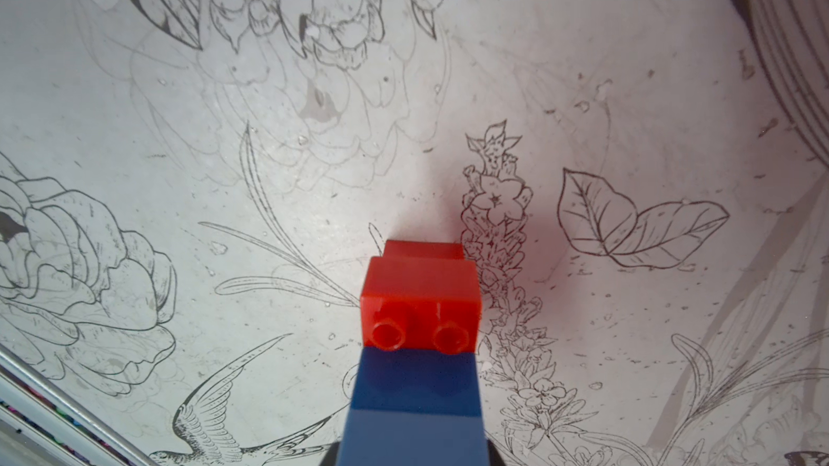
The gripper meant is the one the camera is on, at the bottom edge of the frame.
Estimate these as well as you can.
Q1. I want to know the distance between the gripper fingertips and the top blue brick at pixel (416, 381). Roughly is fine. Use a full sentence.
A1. The top blue brick at pixel (416, 381) lies roughly 0.02 m from the fingertips.

